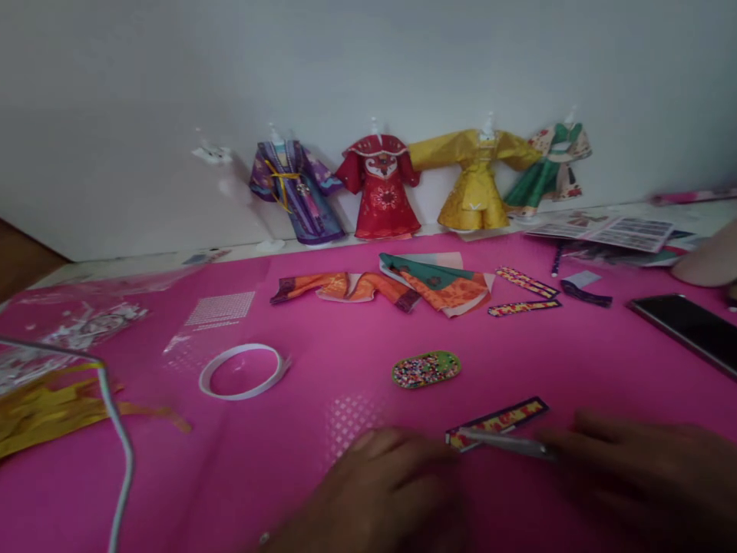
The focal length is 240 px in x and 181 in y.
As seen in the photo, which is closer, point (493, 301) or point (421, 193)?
point (493, 301)

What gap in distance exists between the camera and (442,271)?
15.02 inches

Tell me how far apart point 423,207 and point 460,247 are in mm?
158

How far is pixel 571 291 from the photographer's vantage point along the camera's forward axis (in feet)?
1.056

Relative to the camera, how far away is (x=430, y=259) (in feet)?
1.412

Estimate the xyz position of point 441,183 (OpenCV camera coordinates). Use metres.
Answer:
(0.155, -0.260, 0.494)

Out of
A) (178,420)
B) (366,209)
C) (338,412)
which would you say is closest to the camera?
(338,412)

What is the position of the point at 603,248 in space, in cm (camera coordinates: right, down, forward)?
(39.9, -6.3, 35.8)

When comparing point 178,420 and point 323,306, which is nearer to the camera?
point 178,420

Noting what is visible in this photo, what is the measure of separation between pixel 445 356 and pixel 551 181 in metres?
0.504

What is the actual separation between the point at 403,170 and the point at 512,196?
10.47 inches

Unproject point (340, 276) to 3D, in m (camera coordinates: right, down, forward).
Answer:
(-0.044, 0.000, 0.419)

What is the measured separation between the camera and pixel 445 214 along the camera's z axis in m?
0.486

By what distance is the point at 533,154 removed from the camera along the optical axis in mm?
409

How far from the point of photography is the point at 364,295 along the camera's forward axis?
14.56 inches

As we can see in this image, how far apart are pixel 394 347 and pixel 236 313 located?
9.75 inches

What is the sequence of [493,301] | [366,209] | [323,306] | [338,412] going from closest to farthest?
[338,412] → [493,301] → [323,306] → [366,209]

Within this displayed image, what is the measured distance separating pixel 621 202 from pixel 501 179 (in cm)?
35.6

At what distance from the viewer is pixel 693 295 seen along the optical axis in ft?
0.921

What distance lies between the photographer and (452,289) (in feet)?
1.186

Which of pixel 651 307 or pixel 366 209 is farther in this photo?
pixel 366 209

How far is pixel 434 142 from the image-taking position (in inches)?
15.93

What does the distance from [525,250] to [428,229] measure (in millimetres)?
217
